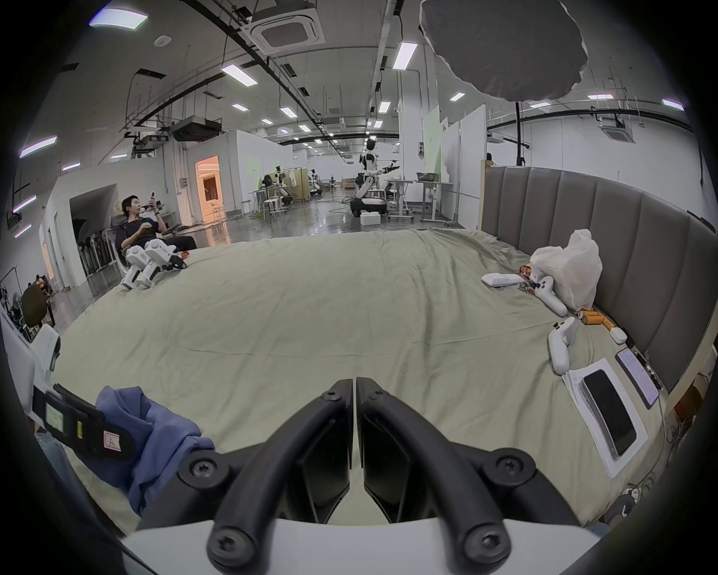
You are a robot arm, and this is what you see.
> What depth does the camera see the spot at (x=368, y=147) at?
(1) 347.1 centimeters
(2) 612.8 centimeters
1
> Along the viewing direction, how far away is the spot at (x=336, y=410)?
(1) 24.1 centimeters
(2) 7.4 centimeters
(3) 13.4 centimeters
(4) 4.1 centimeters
2
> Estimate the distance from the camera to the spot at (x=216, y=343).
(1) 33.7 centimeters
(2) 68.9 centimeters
1
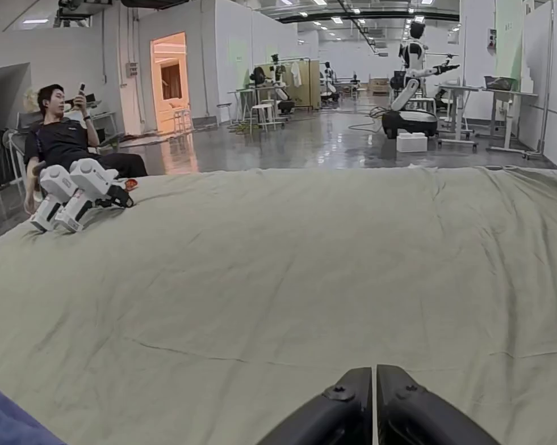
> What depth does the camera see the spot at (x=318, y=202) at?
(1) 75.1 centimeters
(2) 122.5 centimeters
1
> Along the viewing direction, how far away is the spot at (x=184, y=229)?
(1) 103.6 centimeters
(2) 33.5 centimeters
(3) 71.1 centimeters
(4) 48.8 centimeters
3
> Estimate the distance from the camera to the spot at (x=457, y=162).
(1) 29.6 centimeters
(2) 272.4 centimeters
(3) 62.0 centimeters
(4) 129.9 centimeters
2
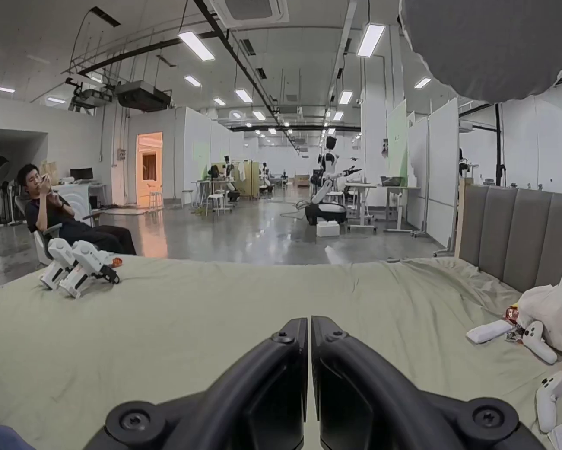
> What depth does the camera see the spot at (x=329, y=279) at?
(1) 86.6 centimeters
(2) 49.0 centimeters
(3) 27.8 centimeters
1
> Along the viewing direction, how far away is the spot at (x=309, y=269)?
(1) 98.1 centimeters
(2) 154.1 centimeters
1
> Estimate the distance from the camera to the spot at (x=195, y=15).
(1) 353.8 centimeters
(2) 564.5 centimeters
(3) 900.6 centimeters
1
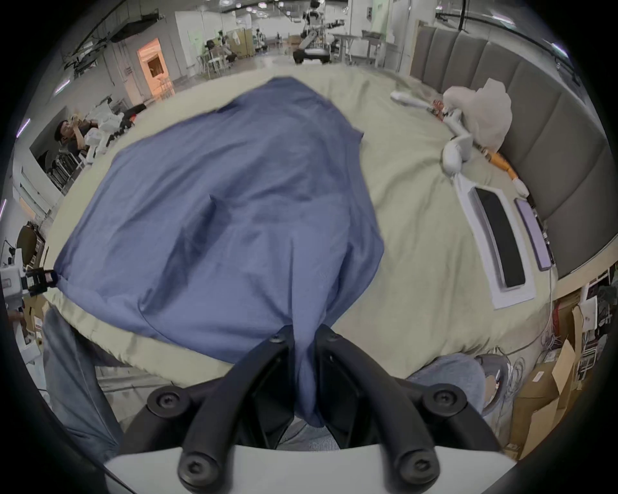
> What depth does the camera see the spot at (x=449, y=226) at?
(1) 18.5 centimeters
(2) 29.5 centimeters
1
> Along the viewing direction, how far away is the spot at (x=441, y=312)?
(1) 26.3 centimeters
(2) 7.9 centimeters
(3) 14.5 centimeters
3
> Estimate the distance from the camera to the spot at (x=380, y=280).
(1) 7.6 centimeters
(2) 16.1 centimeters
2
